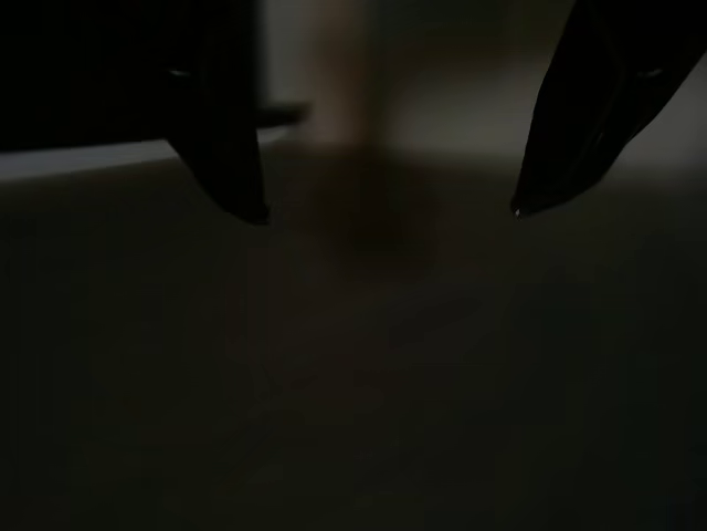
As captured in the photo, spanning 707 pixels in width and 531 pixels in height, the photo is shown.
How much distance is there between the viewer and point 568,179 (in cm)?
9.2
